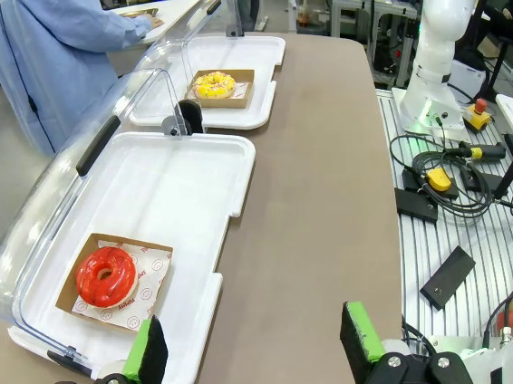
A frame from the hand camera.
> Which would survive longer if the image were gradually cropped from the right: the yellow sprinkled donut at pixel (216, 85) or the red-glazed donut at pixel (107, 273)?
the red-glazed donut
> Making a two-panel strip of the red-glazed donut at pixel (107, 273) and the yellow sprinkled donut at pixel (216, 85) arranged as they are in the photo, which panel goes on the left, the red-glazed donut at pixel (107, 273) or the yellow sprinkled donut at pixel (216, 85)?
the red-glazed donut
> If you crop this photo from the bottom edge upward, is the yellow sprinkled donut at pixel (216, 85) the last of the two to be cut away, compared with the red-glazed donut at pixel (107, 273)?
yes
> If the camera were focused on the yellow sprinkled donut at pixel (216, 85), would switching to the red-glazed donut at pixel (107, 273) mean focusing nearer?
yes
